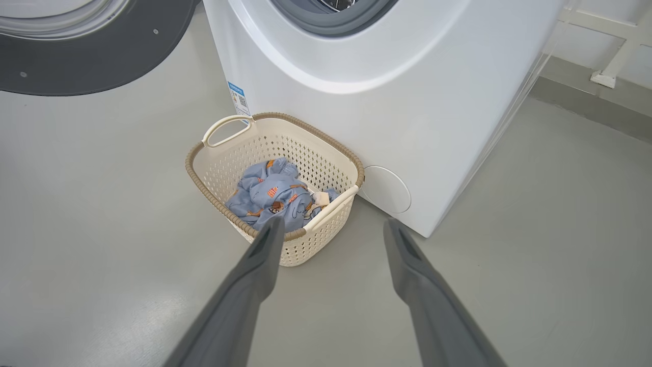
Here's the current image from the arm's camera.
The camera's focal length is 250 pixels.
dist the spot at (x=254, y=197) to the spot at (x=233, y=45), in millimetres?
Around 308 millimetres.
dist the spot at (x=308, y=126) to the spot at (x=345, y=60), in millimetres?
Around 142 millimetres.
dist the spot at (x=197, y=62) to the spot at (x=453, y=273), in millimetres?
Around 1114 millimetres.
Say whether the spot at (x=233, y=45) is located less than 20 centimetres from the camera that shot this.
No
